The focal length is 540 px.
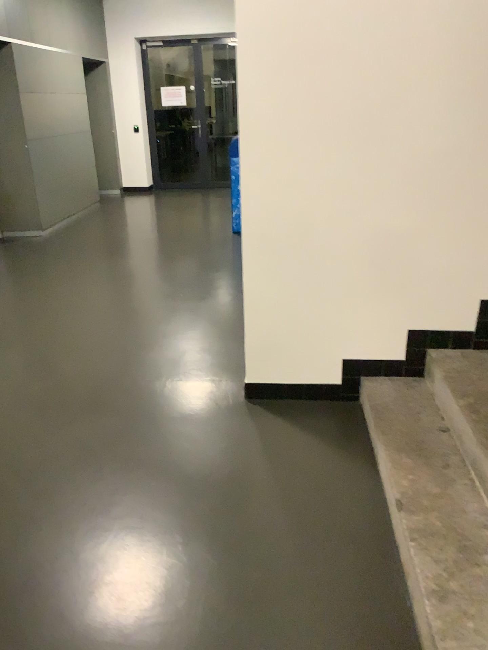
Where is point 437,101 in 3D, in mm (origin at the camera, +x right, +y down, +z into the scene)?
(787, -878, 2193)

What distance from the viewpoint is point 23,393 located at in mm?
2898

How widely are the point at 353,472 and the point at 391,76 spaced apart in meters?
1.61

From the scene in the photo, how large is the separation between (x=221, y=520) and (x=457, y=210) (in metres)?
1.62

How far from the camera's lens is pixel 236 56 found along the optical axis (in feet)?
7.47

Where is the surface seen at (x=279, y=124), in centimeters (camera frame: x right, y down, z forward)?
(15, -81, 227)

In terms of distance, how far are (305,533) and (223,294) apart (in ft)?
8.72

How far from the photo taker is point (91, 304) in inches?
163

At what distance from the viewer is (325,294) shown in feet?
8.31

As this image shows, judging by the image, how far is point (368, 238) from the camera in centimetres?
242

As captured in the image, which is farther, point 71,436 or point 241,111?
point 71,436

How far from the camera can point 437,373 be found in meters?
2.34

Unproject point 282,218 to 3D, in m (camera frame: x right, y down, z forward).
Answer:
(0.18, -0.44, 2.42)

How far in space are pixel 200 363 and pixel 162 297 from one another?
4.07ft

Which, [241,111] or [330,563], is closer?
[330,563]

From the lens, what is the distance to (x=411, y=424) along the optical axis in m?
2.27

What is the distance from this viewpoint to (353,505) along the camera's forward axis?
2035mm

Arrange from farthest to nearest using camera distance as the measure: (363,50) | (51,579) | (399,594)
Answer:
1. (363,50)
2. (51,579)
3. (399,594)

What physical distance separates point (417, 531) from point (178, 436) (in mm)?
1154

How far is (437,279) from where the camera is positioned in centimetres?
246

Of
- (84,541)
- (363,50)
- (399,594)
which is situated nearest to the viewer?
(399,594)

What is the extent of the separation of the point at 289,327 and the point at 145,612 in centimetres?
138

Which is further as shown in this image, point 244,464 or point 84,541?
point 244,464
